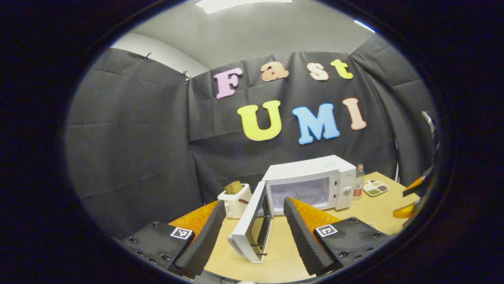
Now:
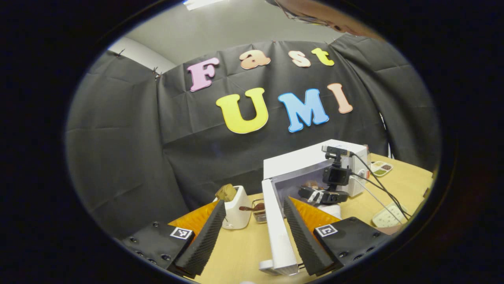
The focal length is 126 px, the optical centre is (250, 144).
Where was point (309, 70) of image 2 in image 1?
[326, 84]
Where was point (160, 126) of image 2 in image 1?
[187, 127]
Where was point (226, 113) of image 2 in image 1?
[245, 121]
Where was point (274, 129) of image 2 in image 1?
[286, 139]
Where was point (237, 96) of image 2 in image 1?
[255, 107]
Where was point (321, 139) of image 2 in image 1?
[327, 153]
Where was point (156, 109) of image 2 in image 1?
[185, 111]
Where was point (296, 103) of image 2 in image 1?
[309, 116]
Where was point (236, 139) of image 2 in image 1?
[252, 144]
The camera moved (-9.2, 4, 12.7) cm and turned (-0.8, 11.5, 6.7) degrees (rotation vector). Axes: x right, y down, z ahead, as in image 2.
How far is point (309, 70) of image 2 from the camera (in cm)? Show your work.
Match in image 1: (326, 84)
Lens distortion: too large to triangulate
Estimated depth ~ 82.7 cm
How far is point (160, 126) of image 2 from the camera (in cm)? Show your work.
Match in image 1: (187, 127)
Lens distortion: too large to triangulate
Estimated depth ~ 76.0 cm
